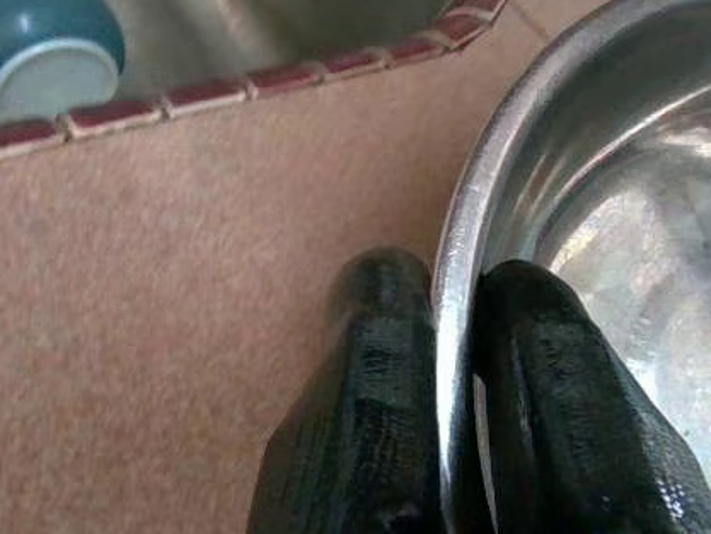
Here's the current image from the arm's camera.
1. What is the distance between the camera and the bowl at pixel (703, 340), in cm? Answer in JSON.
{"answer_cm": 13.6}
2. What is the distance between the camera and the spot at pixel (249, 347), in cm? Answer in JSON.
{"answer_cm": 12.4}
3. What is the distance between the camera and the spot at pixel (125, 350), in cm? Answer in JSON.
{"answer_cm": 11.9}
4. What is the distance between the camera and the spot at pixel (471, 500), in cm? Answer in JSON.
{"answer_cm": 7.5}
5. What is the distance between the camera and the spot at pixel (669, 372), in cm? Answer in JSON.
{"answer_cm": 13.3}
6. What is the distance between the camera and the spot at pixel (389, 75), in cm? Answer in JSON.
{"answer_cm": 17.2}
